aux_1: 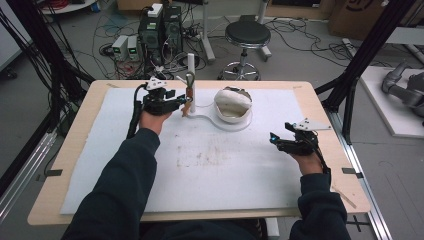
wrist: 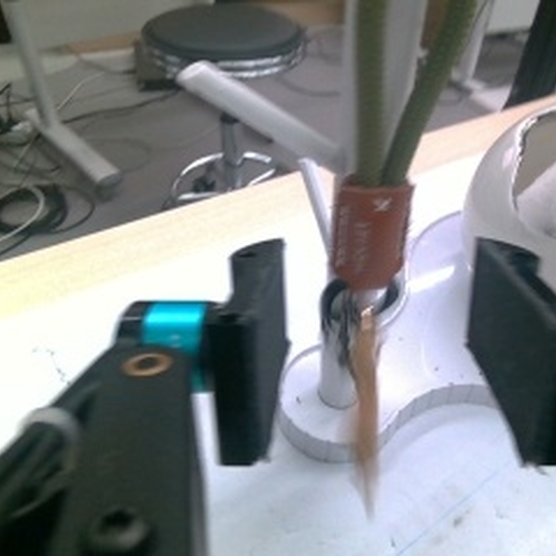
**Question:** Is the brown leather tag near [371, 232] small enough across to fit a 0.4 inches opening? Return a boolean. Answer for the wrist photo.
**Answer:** False

